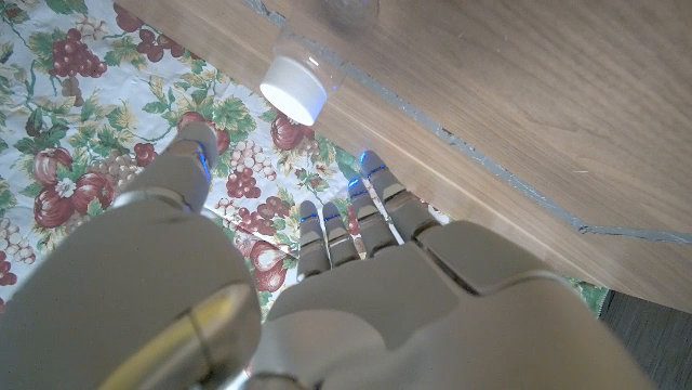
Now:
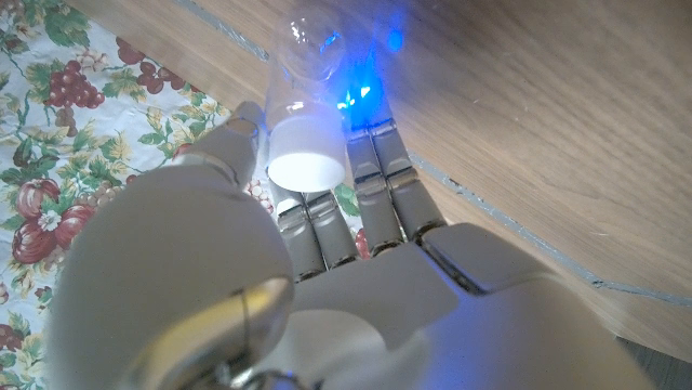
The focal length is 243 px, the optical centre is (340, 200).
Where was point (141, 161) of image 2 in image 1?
[147, 130]
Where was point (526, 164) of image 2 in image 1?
[510, 100]
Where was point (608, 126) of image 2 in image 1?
[578, 46]
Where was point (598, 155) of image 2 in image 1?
[572, 81]
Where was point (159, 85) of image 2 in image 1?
[159, 52]
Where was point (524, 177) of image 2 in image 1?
[510, 116]
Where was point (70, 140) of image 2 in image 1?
[78, 110]
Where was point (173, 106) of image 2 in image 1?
[174, 74]
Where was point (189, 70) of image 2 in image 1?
[188, 35]
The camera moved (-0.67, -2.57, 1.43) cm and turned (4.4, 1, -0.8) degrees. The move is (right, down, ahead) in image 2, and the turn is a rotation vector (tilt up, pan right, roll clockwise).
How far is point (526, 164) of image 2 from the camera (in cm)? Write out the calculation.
Same point in image 1: (510, 100)
Lens distortion: small, but non-square pixels can throw off triangulation
Depth by eye ≈ 15.4 cm
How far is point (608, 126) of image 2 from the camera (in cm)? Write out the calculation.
Same point in image 1: (578, 46)
Lens distortion: small, but non-square pixels can throw off triangulation
Depth by eye ≈ 10.6 cm
